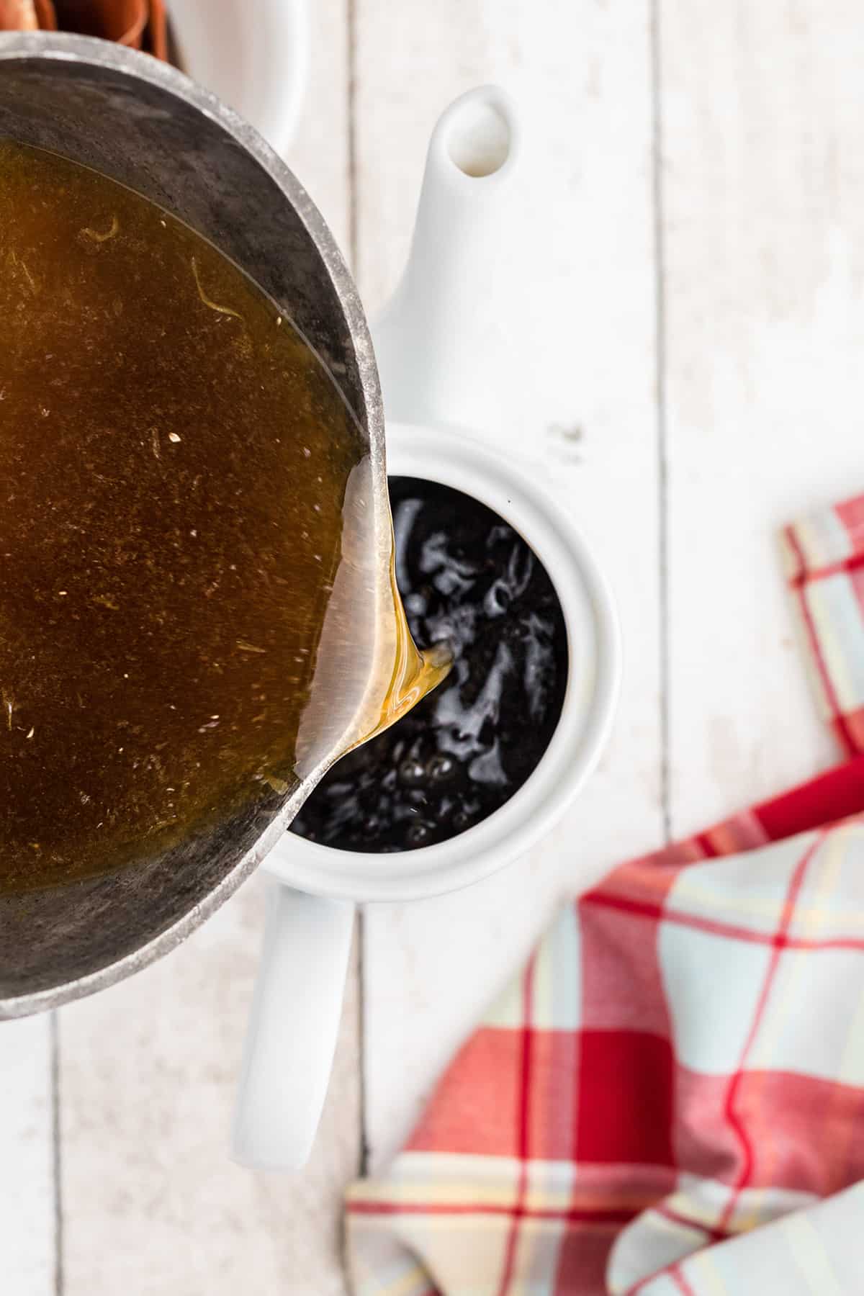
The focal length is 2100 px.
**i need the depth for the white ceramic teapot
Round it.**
~43 cm

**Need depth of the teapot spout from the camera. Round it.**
~41 cm

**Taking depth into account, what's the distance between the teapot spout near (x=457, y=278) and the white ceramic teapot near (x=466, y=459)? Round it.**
~4 cm

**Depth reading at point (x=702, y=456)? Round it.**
~54 cm

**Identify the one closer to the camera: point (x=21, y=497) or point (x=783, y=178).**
point (x=21, y=497)

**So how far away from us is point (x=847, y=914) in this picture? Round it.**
~53 cm

